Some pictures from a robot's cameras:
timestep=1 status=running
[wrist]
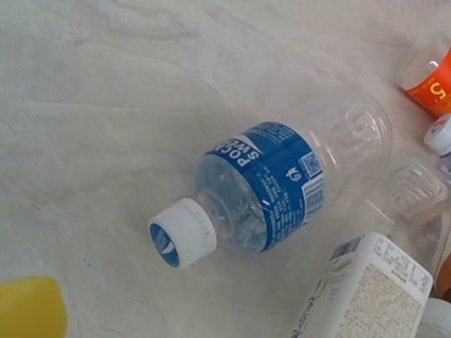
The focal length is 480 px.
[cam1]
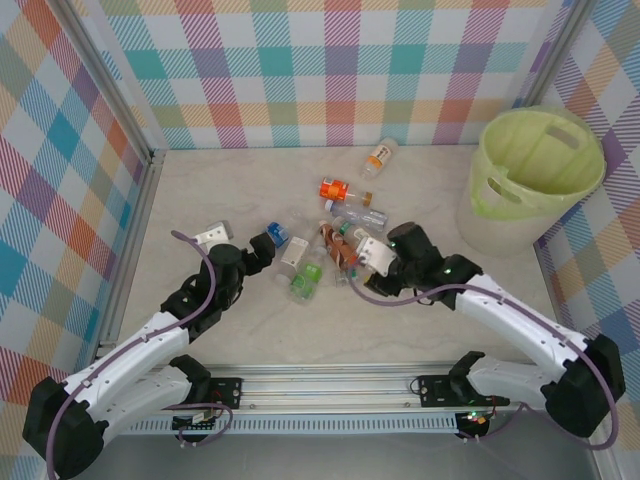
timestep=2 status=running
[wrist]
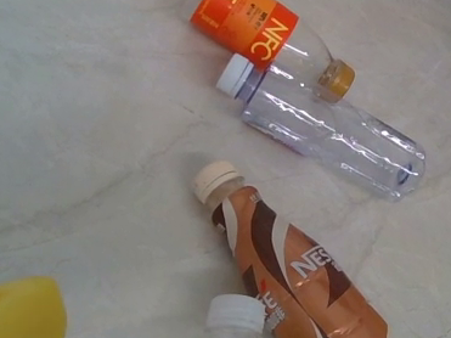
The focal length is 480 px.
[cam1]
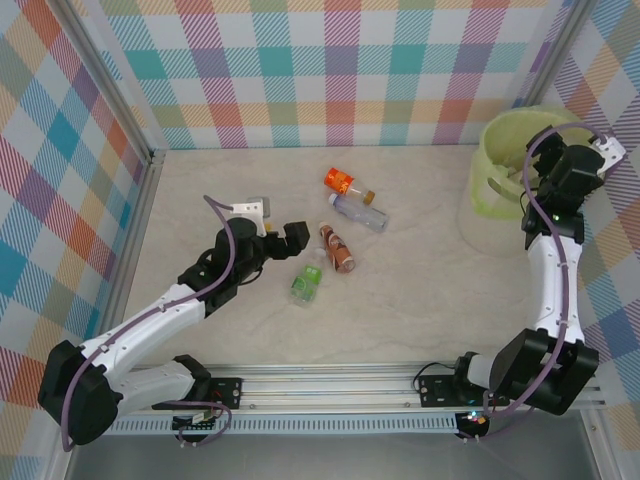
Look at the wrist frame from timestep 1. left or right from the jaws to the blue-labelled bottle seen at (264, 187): left
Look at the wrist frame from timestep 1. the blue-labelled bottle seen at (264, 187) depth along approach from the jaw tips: 13 centimeters
